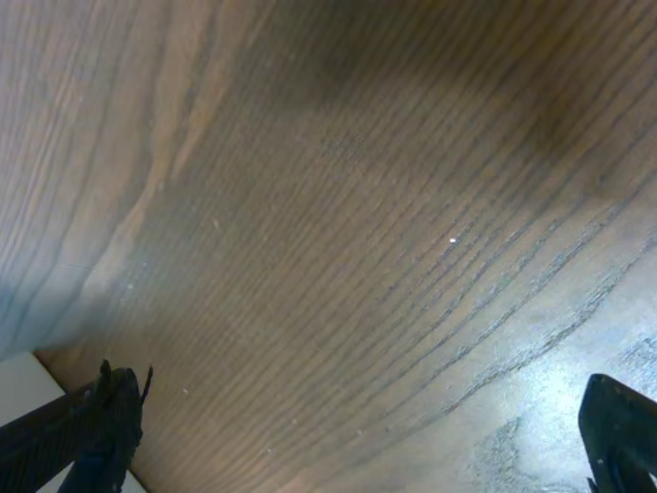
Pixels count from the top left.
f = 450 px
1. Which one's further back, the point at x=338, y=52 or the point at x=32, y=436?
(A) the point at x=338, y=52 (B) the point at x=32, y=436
A
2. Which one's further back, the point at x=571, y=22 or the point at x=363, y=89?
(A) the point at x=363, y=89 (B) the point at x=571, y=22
A
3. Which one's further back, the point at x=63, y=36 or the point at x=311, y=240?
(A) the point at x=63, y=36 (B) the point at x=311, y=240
A
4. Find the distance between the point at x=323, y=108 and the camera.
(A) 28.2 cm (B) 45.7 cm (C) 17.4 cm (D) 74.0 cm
C
